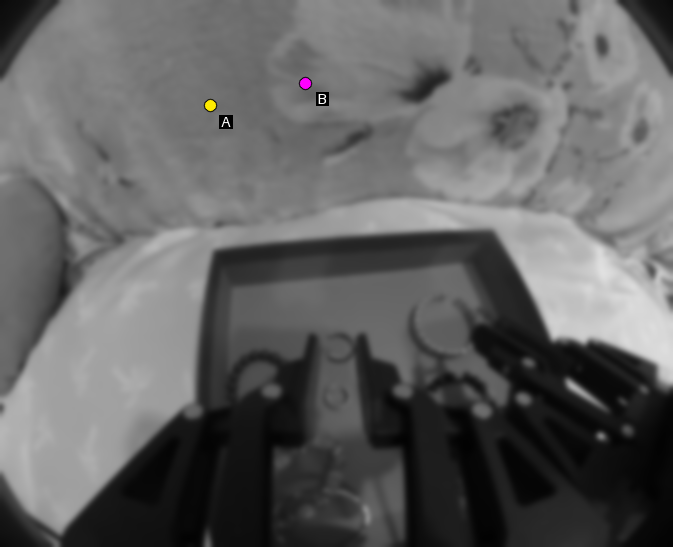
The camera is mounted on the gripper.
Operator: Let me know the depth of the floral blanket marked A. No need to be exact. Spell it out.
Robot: one hundred eighty millimetres
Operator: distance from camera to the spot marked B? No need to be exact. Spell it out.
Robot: one hundred eighty millimetres
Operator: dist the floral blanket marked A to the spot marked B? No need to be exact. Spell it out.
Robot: eighty-nine millimetres
